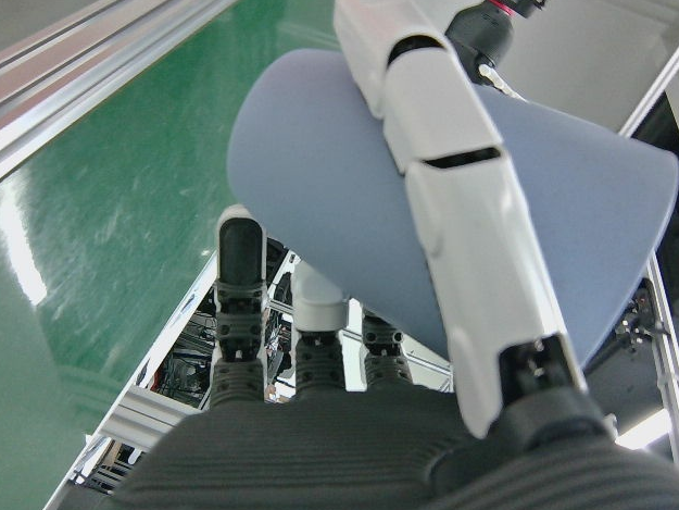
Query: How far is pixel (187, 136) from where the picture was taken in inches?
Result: 15.6
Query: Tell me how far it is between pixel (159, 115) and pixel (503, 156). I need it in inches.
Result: 12.4
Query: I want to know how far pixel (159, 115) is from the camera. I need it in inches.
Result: 13.7
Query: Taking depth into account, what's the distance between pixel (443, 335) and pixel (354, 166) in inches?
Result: 1.7
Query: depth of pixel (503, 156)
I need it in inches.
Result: 3.3
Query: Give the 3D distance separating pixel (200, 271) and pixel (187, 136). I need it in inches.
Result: 6.3
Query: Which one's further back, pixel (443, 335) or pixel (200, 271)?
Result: pixel (200, 271)
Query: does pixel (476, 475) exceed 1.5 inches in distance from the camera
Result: yep
